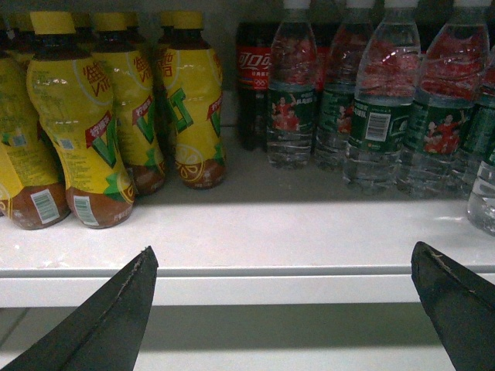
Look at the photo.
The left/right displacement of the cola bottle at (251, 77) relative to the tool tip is 0.009 m left.
